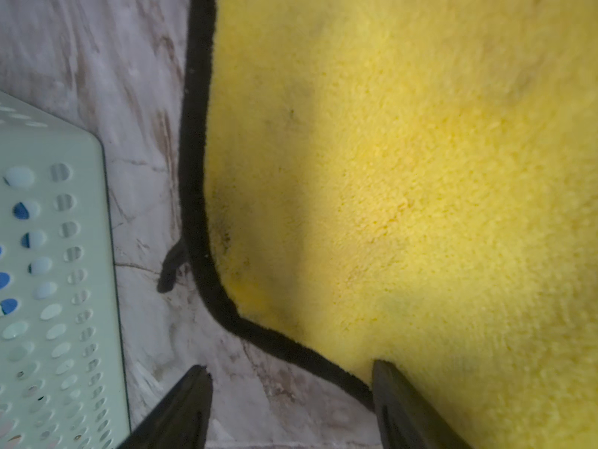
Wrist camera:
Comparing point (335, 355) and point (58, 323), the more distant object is point (58, 323).
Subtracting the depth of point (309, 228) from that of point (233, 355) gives 42 mm.
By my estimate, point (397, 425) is 73 mm from the camera.
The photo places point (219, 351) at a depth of 140 mm.
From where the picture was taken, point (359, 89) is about 75 mm away.
